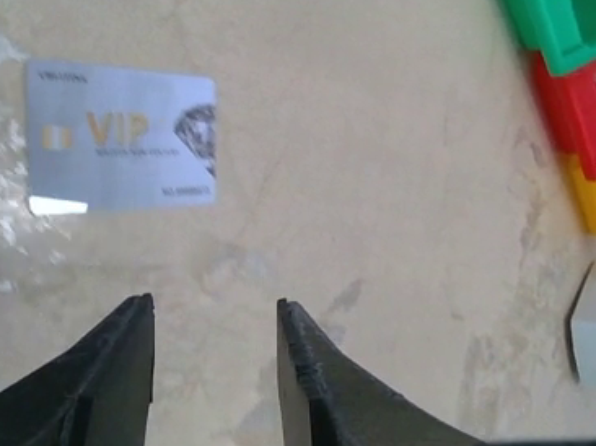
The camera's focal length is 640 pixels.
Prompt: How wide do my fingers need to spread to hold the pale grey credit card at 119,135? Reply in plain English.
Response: Approximately 54 millimetres.

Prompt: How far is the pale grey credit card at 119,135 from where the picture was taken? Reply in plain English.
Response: Around 242 millimetres.

